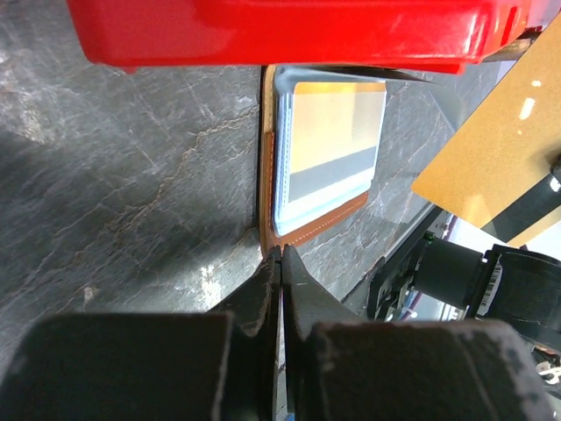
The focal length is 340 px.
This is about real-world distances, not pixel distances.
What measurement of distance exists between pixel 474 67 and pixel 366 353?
423 millimetres

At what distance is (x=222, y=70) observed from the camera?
0.113 meters

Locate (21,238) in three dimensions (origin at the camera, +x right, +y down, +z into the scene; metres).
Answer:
(-0.064, 0.006, 0.082)

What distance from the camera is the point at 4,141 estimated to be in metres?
0.074

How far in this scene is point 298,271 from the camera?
0.372 feet

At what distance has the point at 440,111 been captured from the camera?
31.8 cm

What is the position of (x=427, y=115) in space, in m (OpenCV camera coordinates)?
(0.121, -0.082, 0.291)

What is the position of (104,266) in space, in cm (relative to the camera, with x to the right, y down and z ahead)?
(-5.4, 1.6, 10.2)

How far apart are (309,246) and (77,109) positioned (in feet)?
0.457

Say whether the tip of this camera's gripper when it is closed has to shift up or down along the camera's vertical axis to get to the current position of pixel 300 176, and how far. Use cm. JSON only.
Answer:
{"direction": "up", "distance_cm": 3.6}

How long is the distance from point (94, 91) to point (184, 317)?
75 mm

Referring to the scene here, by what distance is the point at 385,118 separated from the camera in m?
0.225

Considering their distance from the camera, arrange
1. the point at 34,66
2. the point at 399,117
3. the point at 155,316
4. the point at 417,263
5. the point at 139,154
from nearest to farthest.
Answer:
the point at 155,316 < the point at 34,66 < the point at 139,154 < the point at 399,117 < the point at 417,263

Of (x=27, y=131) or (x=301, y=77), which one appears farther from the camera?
(x=301, y=77)

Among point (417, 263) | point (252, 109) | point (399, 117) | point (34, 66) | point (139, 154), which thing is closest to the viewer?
point (34, 66)

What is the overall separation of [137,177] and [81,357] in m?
0.078

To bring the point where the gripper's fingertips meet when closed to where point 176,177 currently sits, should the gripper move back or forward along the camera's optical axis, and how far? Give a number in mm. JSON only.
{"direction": "back", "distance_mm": 37}

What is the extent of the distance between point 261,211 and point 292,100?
0.159 feet

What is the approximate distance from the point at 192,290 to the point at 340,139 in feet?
0.338

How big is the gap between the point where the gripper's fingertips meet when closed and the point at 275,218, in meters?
0.017

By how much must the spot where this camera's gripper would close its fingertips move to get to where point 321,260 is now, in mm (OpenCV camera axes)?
(24, 11, 66)

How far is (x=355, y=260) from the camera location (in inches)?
10.33

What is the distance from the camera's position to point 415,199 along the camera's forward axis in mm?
342

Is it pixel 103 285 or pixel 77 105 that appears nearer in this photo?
pixel 77 105

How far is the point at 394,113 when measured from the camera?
0.234 metres

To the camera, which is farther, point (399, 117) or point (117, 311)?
point (399, 117)

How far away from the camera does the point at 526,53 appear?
10.4cm
